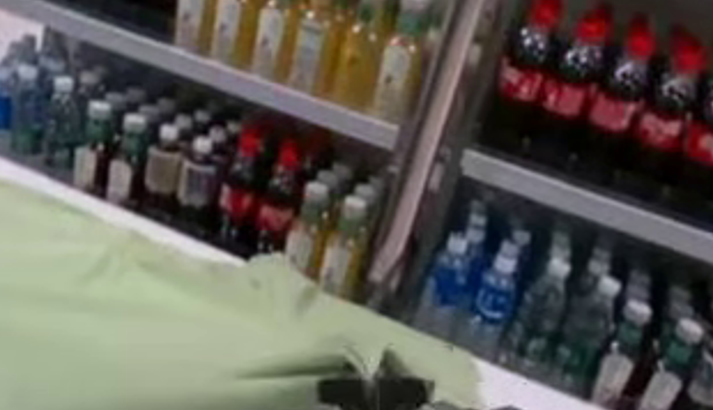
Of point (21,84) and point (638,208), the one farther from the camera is point (21,84).
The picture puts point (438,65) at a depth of 1059 mm.
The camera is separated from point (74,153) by 1407 mm.
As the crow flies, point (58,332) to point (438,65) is 754 mm.
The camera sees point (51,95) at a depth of 1388 mm.
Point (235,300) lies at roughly 482 mm from the camera.
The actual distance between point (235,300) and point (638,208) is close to 814 mm.
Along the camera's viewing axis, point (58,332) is 405 mm out.
